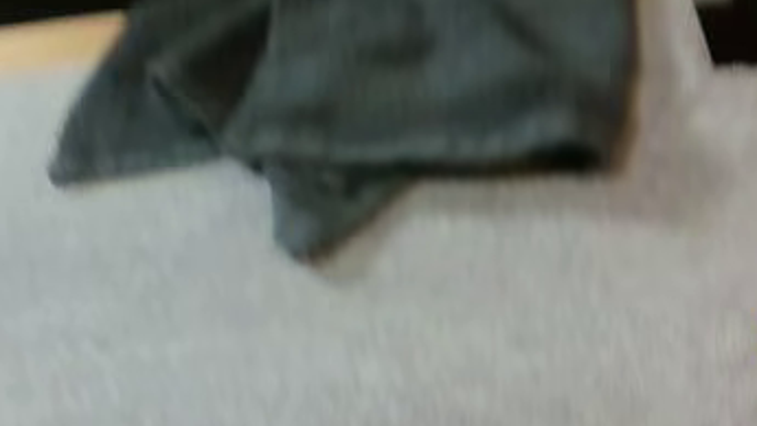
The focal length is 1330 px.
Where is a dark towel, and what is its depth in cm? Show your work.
Location: (365, 69)
Edge pixels: (50, 164), (633, 27)
Size in pixels = sqrt((633 - 50)^2 + (164 - 27)^2) = 599 px
True size: about 28.0 cm
Distance = focal length * true size / size in pixels = 1330 * 28.0 / 599 = 62.2 cm
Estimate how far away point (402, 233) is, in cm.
57.1
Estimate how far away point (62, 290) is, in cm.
58.8
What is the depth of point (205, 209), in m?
0.606
